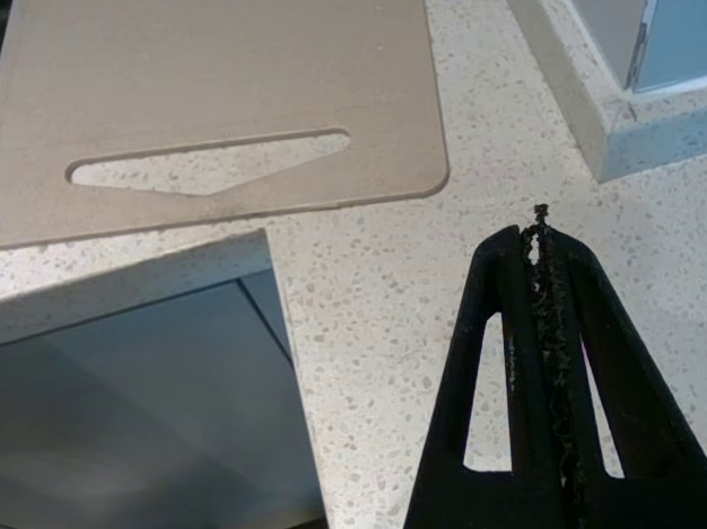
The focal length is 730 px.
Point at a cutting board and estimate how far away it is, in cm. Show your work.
Location: (216, 19)
Edges: (0, 61), (424, 9)
Size in the image = sqrt((424 - 0)^2 + (61 - 9)^2) = 427 px
Actual size ≈ 23.7 cm
Depth = focal length * actual size / size in the image = 730 * 23.7 / 427 = 40.5 cm
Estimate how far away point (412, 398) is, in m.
0.303
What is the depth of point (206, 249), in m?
0.350
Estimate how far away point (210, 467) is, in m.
0.618
